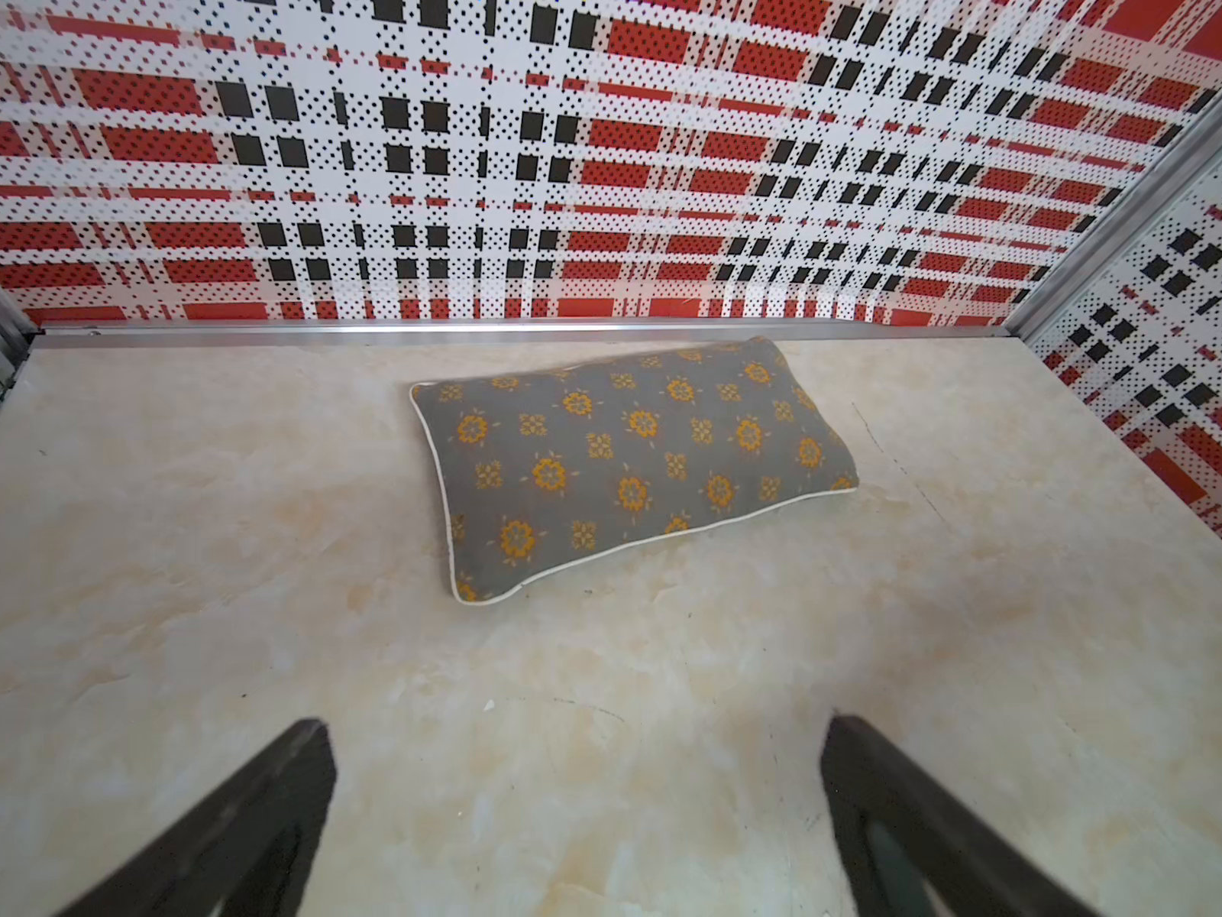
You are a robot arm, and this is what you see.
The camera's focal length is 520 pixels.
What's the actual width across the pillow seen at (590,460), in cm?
14.9 cm
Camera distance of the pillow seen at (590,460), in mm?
376 mm
